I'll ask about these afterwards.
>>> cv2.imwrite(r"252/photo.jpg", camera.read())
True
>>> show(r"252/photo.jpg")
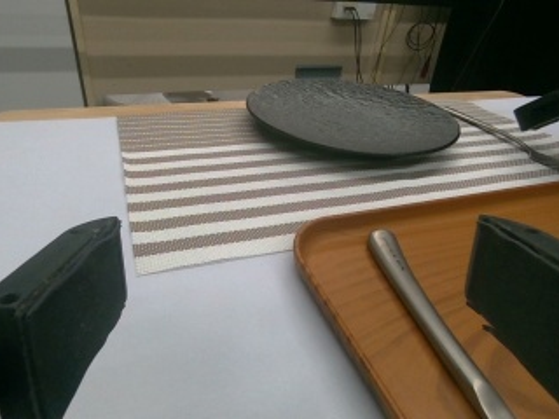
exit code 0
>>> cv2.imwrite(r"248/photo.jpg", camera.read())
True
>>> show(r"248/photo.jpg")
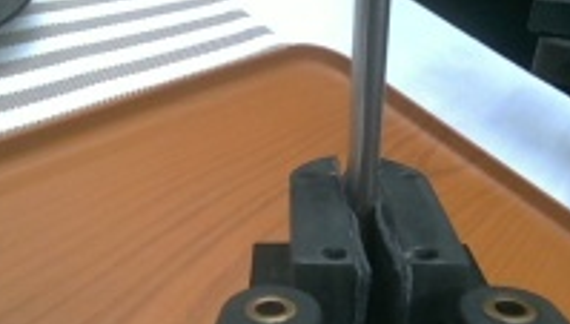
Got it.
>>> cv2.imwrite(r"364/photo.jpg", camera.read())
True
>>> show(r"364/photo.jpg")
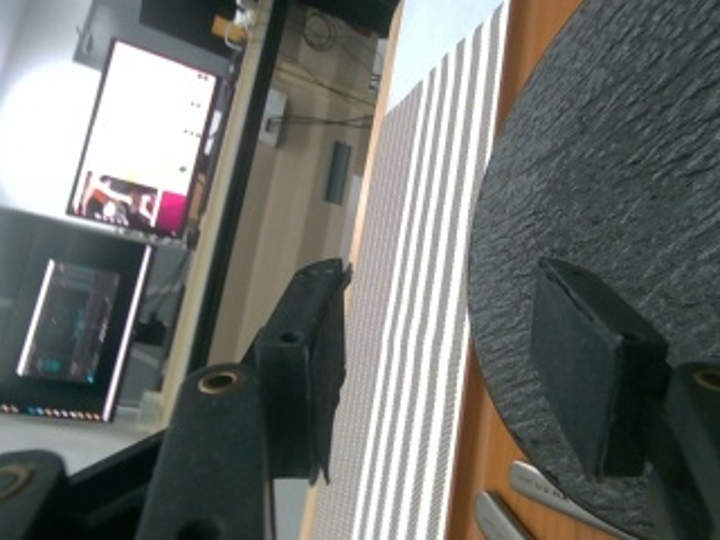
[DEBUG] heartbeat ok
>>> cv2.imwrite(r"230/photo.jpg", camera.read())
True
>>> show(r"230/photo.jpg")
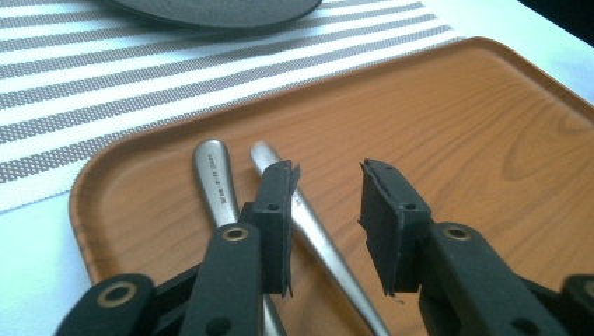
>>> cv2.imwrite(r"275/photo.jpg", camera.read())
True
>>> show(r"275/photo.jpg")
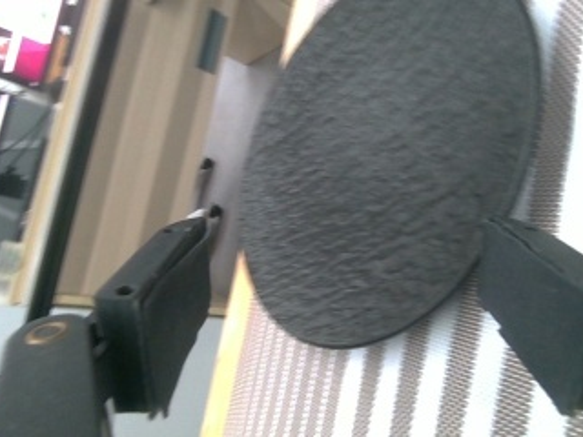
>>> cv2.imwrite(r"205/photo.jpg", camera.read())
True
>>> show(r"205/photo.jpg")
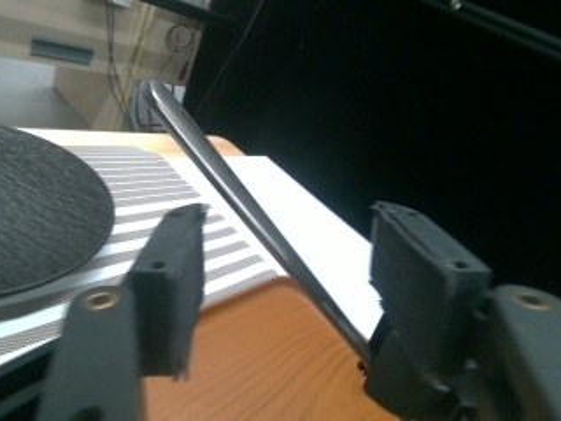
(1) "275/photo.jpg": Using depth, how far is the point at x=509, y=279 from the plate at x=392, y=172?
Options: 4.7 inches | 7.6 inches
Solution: 4.7 inches
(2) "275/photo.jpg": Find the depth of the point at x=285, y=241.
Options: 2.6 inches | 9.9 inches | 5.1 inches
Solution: 9.9 inches
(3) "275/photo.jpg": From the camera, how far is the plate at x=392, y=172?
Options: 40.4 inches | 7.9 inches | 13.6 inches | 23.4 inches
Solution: 7.9 inches
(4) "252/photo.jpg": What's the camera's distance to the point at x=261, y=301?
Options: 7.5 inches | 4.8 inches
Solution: 7.5 inches
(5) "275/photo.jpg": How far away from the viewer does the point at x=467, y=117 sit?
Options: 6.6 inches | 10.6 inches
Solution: 6.6 inches
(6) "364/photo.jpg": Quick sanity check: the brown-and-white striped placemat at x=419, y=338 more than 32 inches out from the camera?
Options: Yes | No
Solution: No
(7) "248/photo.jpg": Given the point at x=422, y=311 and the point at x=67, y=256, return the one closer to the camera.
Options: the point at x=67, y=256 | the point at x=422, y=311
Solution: the point at x=422, y=311
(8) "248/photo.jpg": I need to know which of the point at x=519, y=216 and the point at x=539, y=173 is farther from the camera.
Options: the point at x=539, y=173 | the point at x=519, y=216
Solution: the point at x=539, y=173
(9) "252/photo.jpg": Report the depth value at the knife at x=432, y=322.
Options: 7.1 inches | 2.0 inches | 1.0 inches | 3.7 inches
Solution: 7.1 inches
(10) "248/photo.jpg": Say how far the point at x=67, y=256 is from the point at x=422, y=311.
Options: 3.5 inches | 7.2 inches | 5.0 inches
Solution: 7.2 inches
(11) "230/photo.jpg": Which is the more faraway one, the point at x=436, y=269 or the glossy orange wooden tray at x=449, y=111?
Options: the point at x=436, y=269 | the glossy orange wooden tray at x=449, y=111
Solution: the glossy orange wooden tray at x=449, y=111
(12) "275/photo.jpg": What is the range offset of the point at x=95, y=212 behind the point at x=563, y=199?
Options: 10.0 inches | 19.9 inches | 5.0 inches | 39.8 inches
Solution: 39.8 inches
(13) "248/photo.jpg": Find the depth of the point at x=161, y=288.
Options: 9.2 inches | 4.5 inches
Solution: 9.2 inches
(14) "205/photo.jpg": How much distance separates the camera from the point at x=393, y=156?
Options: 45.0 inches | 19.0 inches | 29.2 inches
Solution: 45.0 inches
